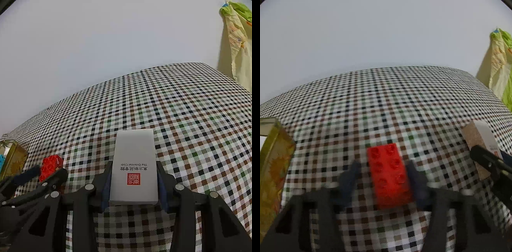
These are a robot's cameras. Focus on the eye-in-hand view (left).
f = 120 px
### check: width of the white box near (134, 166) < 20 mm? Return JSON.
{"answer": false}

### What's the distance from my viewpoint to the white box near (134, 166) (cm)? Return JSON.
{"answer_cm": 11.0}

